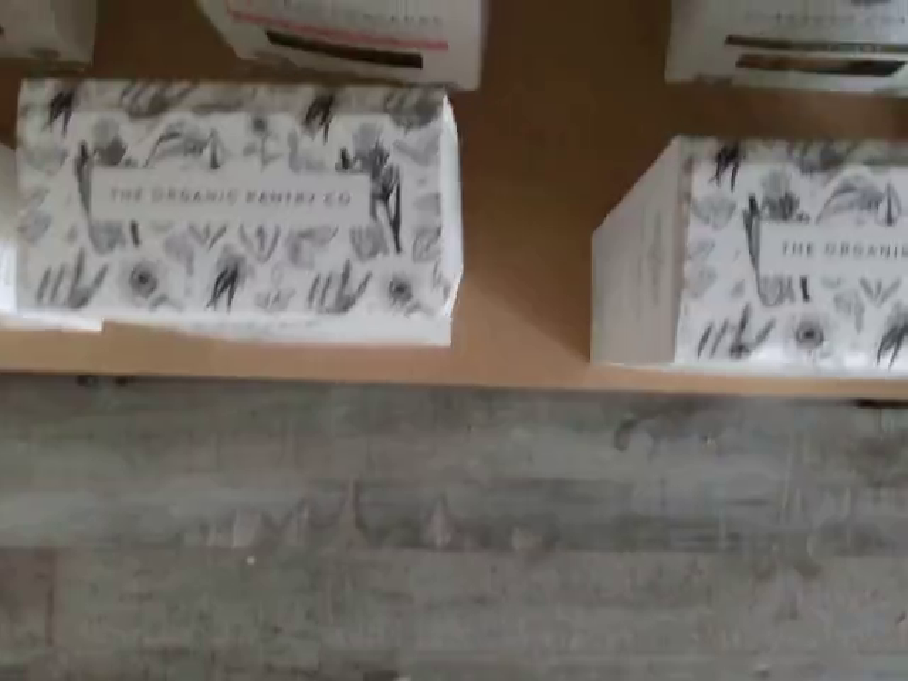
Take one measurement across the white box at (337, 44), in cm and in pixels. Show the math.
Physical span ≈ 12.1 cm
Opposite edges: (230, 44), (484, 44)
Span in pixels = 484 − 230 = 254 px
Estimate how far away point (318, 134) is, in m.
0.236
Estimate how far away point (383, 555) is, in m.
0.486
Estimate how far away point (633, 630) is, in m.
0.484
